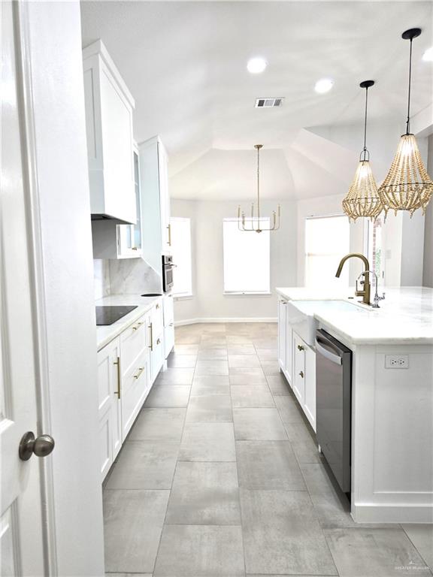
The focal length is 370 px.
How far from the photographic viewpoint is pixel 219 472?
2318 millimetres

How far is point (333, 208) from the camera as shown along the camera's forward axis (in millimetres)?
6254

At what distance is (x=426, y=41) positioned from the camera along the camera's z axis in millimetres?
2832

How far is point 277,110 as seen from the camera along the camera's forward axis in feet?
13.5

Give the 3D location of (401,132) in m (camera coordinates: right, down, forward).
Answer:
(2.17, -1.84, 4.36)

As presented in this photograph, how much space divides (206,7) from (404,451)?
9.16 ft

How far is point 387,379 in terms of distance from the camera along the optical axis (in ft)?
5.99

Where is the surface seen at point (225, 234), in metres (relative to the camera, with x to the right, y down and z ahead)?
(0.18, -1.06, 7.28)

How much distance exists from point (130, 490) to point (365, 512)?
4.20 feet

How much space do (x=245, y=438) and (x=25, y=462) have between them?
219 centimetres

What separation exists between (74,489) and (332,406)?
147 cm

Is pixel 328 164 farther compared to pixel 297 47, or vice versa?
pixel 328 164

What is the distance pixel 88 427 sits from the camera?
116cm

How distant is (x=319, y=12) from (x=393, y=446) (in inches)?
103

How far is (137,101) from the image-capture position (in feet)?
10.7

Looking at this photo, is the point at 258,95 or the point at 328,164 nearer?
the point at 258,95

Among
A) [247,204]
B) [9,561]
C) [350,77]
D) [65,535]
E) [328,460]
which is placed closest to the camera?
[9,561]

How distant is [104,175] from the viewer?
2.32 meters

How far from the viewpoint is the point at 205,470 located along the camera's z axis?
2.34m

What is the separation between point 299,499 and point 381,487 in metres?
0.45

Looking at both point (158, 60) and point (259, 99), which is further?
point (259, 99)

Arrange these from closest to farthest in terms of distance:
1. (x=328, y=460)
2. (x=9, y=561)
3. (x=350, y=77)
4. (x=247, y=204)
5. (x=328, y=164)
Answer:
(x=9, y=561) → (x=328, y=460) → (x=350, y=77) → (x=328, y=164) → (x=247, y=204)

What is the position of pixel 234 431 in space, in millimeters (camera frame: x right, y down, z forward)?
(137, 1108, 2869)
